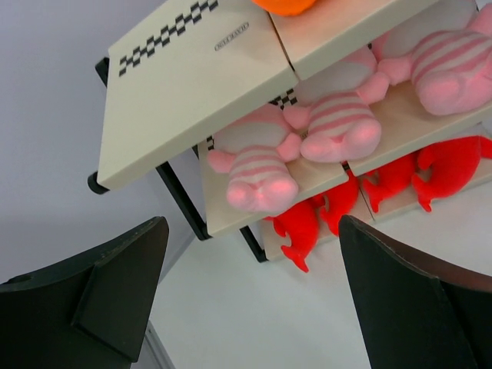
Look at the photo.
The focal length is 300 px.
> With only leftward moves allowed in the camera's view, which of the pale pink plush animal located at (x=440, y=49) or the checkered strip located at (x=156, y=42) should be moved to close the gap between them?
the pale pink plush animal
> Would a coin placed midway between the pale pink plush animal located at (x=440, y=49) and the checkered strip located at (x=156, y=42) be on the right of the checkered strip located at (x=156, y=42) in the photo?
yes
